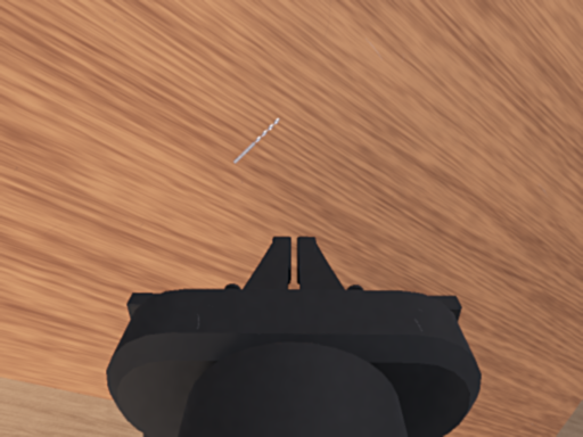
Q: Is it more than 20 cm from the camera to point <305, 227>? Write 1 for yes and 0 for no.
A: 1
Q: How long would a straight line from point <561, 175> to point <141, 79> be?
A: 52.4 cm
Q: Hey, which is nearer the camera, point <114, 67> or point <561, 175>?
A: point <114, 67>
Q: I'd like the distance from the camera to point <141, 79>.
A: 33.5 cm
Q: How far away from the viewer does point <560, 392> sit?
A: 70.5 cm
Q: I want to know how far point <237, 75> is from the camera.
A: 36.0 cm
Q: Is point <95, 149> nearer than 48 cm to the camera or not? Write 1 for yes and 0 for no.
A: 1
